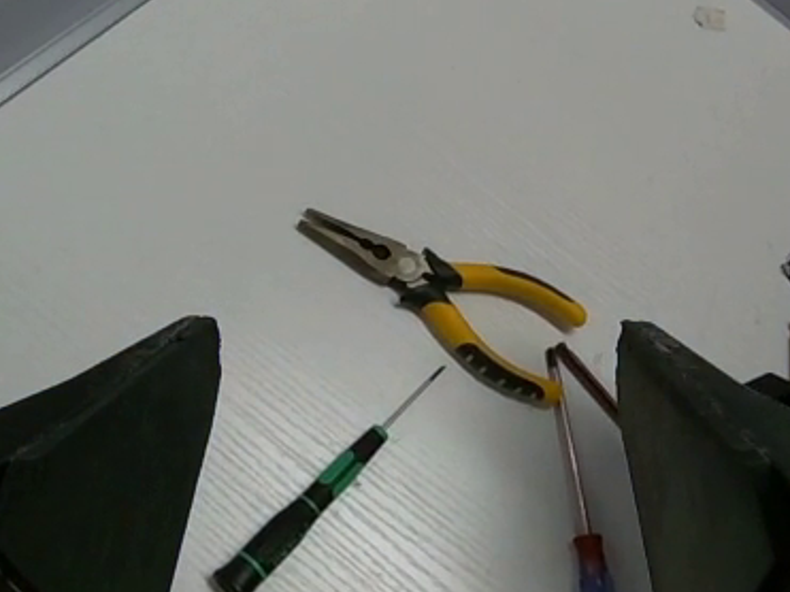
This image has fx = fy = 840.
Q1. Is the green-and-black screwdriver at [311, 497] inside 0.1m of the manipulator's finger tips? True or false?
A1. false

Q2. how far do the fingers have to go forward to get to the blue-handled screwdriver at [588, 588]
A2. 0.043m ahead.

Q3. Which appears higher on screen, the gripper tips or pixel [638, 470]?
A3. In the image, the gripper tips appear higher than pixel [638, 470].

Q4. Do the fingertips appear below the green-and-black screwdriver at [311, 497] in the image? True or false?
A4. False.

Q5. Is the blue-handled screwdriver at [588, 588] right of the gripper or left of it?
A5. I'd say right.

